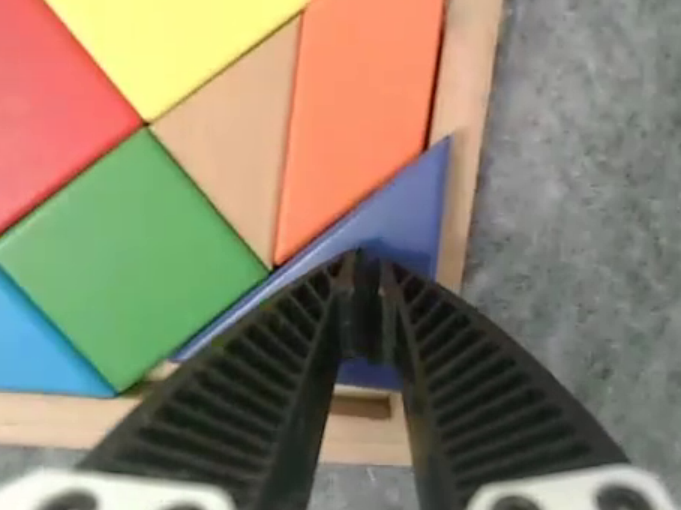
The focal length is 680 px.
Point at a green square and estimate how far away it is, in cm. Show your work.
Position in the image: (125, 257)
Opposite edges: (65, 187), (192, 335)
Size in pixels = √((192 − 65)² + (335 − 187)²) = 195 px
Actual size ≈ 3.6 cm
Depth = focal length × actual size / size in pixels = 680 × 3.6 / 195 = 12.6 cm
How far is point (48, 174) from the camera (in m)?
0.123
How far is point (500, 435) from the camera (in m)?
0.086
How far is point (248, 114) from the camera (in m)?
0.127
